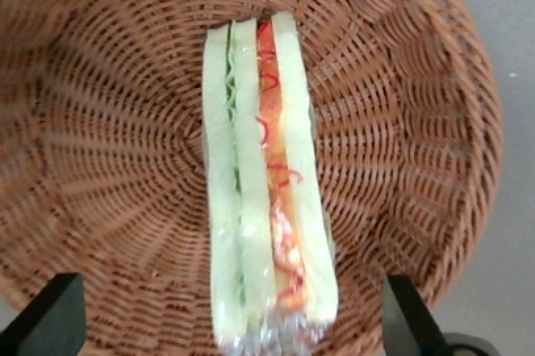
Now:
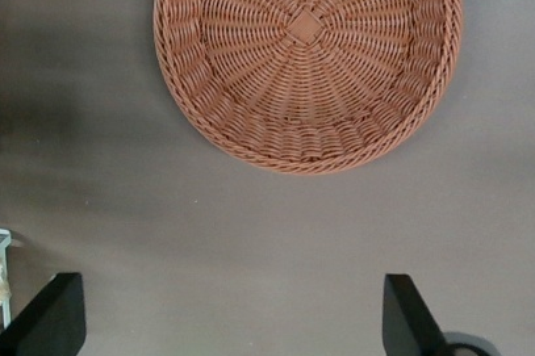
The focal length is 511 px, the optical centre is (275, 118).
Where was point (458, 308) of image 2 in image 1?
out of view
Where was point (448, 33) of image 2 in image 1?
[453, 250]
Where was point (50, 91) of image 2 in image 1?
out of view
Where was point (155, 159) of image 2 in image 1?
out of view
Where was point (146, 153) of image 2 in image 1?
out of view
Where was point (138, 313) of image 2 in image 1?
out of view
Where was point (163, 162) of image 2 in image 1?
out of view
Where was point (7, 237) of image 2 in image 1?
out of view
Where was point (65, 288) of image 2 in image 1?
on the gripper
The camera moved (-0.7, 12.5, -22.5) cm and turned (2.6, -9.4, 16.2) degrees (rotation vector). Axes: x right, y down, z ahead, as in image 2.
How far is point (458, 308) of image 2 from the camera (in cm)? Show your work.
Match in image 1: out of view, so can't triangulate
Depth ≈ 62.3 cm
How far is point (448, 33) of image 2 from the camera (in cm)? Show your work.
Match in image 1: (453, 250)
Lens distortion: small
Without the rotation = (453, 250) rotated by (-2.6, 9.4, -16.2) degrees = (593, 214)
Disparity in y = 214 - 33 = 181 px
Pixels from centre = 214 - 118 = 96 px
Depth = (focal length × move down - pixels from centre × move ahead) / disparity = (511 × 12.5 - 96 × (-22.5)) / 181 = (6387.5 - (-2160)) / 181 = 8547.5 / 181 = 47.2 cm
